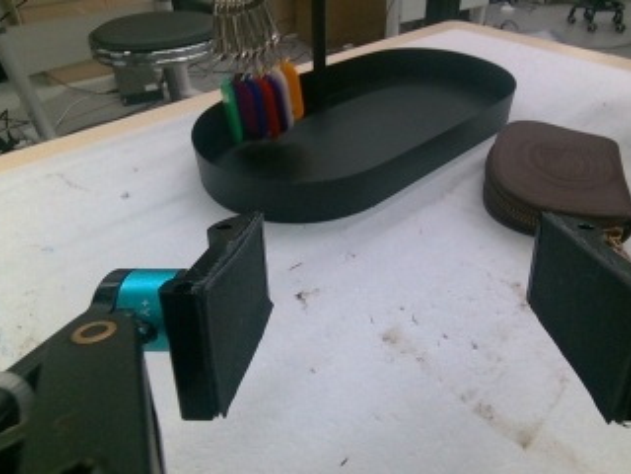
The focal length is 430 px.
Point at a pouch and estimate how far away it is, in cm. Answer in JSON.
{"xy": [560, 178], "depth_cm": 25.8}
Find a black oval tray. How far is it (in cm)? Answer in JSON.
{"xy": [357, 194], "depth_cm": 26.5}
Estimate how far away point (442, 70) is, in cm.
44.3
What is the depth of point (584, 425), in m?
0.170
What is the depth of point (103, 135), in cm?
37.1
